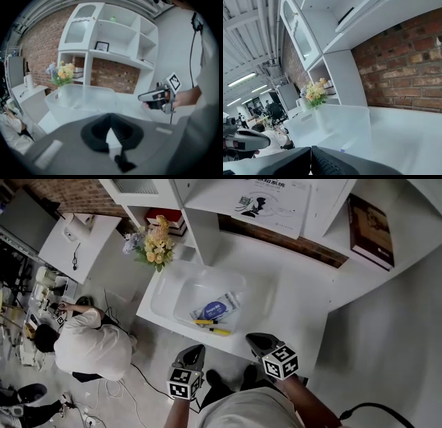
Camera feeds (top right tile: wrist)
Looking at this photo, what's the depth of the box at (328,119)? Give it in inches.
Approx. 21.0 inches

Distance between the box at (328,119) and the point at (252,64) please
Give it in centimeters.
Approx. 337.0 centimeters

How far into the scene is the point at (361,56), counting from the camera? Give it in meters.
Approx. 0.641 meters

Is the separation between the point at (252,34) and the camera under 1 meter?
No

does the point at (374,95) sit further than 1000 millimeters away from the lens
No

